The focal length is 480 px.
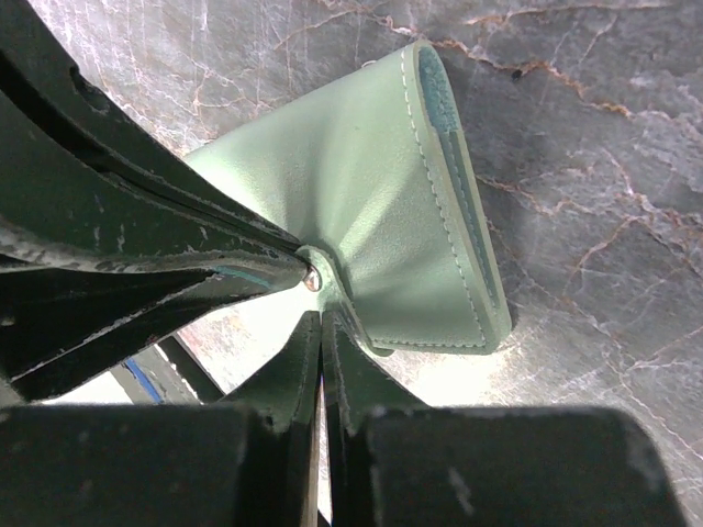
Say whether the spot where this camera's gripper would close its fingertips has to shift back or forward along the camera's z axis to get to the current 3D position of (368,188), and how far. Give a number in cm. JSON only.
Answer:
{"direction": "back", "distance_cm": 3.0}

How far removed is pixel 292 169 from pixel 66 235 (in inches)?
3.09

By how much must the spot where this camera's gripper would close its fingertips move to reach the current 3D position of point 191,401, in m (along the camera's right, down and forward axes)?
(-0.096, 0.072, 0.154)

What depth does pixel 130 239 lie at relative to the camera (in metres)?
0.077

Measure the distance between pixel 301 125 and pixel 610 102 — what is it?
71 mm

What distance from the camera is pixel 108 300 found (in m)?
0.101

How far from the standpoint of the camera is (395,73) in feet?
0.341

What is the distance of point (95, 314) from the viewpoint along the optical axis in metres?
0.099

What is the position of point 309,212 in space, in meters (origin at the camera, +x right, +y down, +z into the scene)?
(-0.012, -0.015, 0.135)

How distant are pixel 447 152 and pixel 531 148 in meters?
0.018

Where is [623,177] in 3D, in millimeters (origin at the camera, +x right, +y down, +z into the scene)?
(55, -17, 98)

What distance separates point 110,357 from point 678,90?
0.443 ft

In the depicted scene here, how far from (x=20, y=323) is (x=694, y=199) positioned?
134 millimetres

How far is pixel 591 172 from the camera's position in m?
0.102

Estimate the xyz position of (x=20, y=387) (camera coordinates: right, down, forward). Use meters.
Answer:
(-0.071, 0.026, 0.097)

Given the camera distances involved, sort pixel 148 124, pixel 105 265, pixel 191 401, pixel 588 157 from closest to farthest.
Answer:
pixel 105 265 < pixel 588 157 < pixel 148 124 < pixel 191 401

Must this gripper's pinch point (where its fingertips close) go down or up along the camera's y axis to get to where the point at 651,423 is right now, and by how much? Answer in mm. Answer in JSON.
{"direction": "down", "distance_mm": 21}

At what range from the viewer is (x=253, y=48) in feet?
0.477

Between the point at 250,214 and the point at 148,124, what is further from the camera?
the point at 148,124

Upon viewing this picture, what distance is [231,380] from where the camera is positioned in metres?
0.255

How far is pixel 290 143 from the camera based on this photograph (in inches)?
5.14

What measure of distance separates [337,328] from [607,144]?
74 millimetres

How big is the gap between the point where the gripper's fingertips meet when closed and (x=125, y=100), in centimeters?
13.9

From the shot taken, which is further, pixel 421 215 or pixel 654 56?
pixel 421 215

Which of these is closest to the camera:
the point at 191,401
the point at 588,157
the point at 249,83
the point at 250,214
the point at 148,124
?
the point at 588,157

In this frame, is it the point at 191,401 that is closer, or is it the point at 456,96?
the point at 456,96

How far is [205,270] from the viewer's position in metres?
0.113
